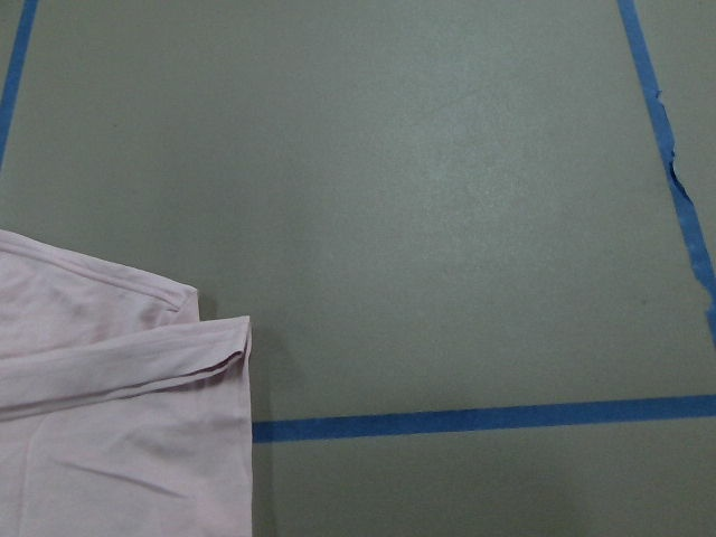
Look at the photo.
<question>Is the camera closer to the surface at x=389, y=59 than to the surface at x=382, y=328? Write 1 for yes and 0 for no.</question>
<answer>0</answer>
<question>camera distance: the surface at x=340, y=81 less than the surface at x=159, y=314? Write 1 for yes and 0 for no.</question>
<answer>0</answer>
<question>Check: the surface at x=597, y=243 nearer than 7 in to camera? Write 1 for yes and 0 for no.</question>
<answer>0</answer>
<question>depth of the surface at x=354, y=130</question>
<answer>approx. 12.1 in</answer>
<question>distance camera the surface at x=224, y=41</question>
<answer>approx. 13.2 in</answer>
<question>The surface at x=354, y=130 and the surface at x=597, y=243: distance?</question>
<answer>approx. 5.9 in</answer>
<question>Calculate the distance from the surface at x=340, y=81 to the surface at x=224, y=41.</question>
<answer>approx. 3.3 in</answer>
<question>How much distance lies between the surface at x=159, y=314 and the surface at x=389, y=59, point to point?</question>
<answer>approx. 8.1 in</answer>
